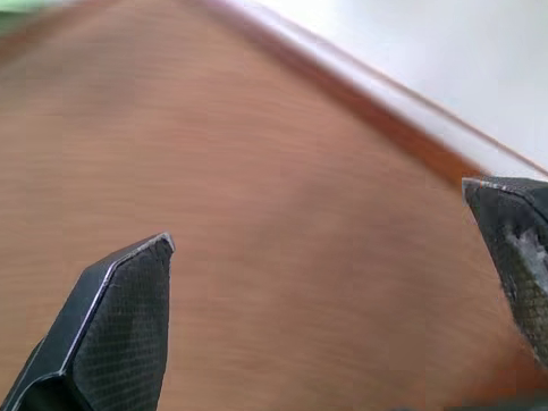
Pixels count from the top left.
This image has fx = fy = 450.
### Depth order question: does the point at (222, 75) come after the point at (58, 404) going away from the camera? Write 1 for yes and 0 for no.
1

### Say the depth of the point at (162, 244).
101 mm

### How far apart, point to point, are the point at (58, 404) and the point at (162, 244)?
45 mm

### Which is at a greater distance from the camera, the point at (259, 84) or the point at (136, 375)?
The point at (259, 84)

